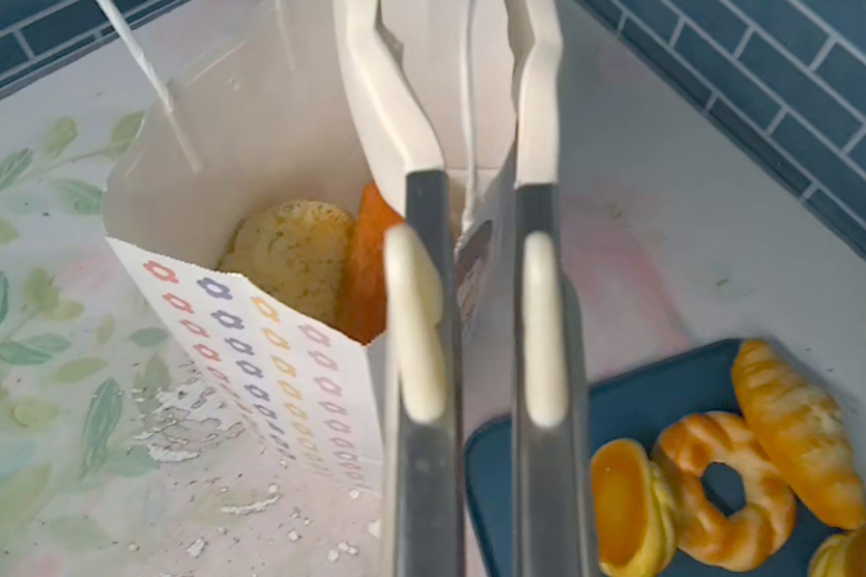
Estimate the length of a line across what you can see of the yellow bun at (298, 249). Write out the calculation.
True size ≈ 6.0 cm
Opposite edges: (242, 221), (342, 271)
Apparent size = √((342 - 242)² + (271 - 221)²) = 112 px
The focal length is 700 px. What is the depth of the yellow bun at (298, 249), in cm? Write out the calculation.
Distance from the camera = focal length · true size / apparent size = 700 · 6.0 / 112 = 37.5 cm
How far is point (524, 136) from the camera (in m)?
0.10
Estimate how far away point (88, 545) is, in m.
0.47
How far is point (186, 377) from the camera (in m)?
0.53
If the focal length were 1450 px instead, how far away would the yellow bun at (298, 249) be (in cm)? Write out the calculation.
Distance from the camera = focal length · true size / apparent size = 1450 · 6.0 / 112 = 77.7 cm
